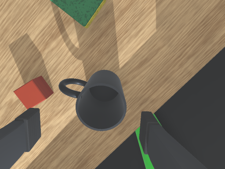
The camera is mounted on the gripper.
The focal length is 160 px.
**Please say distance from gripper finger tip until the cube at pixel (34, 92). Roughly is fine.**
About 20 cm.

